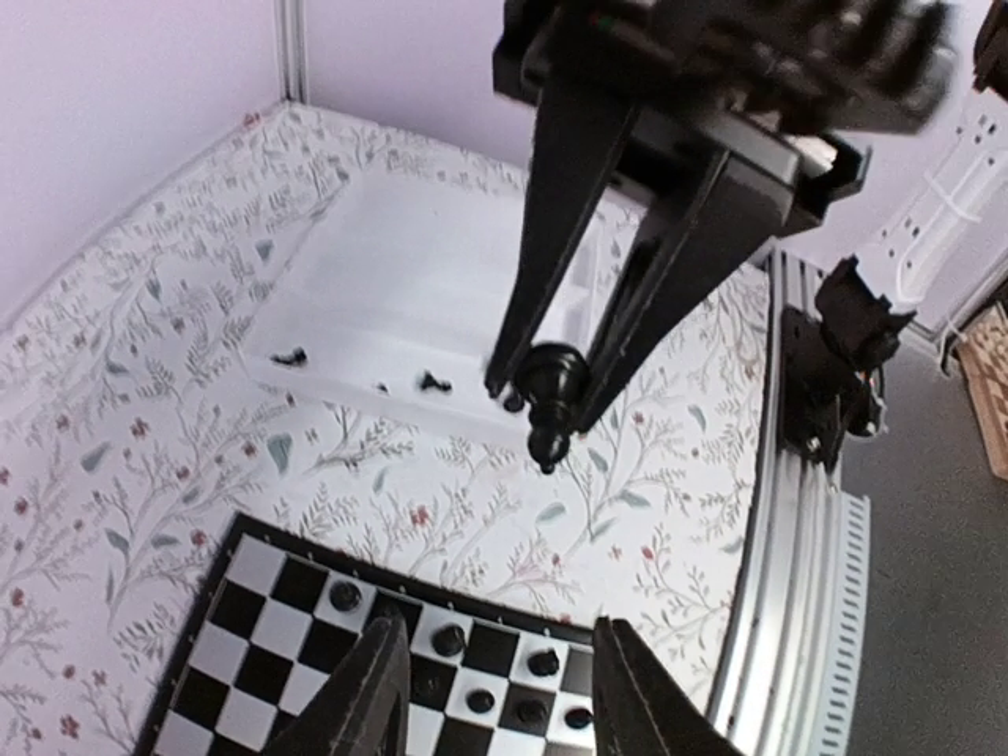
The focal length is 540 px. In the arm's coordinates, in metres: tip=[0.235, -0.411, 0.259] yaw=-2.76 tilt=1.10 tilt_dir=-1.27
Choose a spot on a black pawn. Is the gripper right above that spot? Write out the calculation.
Black pawn: at (344, 594)
Going straight down, the gripper lands at: (437, 694)
Offset right in the picture ≈ -0.060 m
Offset up in the picture ≈ 0.057 m
Picture right, in the arm's axes = (cos(yaw), sin(yaw)) = (cos(-2.76), sin(-2.76)) = (-0.928, -0.372)
Picture up, in the arm's axes = (-sin(yaw), cos(yaw)) = (0.372, -0.928)
Move = offset right × picture right + offset up × picture up = -0.060 × (-0.928, -0.372) + 0.057 × (0.372, -0.928) = (0.077, -0.031) m
New position = tip + move = (0.235, -0.411) + (0.077, -0.031) = (0.312, -0.442) m
Length of the move = √(0.077² + (-0.031)²) = 0.083 m
Lined up (within 0.02 m)? 0.083 ≥ 0.02, so no
